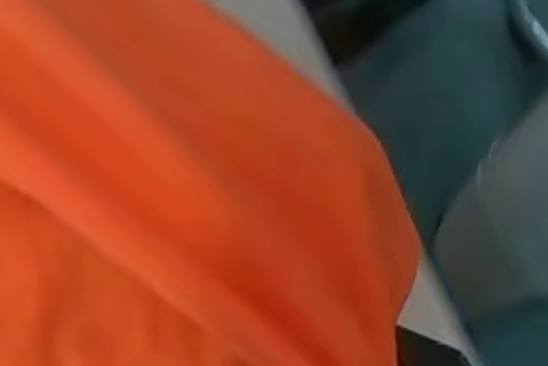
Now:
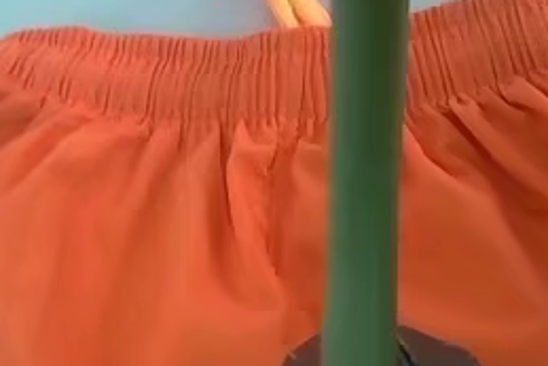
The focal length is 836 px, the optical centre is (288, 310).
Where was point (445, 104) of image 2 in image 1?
out of view
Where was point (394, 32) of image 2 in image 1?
moved
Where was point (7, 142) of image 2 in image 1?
out of view
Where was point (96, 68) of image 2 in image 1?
out of view
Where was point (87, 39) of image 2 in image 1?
out of view
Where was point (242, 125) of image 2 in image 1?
out of view
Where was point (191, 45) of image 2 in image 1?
out of view
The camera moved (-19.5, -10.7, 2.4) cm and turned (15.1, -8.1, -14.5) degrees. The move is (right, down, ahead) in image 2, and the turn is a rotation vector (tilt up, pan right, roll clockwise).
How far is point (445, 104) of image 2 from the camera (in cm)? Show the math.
In image 1: out of view, so can't triangulate
Depth by eye ≈ 22.5 cm
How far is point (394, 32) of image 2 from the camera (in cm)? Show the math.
In image 1: it moved, so can't triangulate
Depth by eye ≈ 6.9 cm
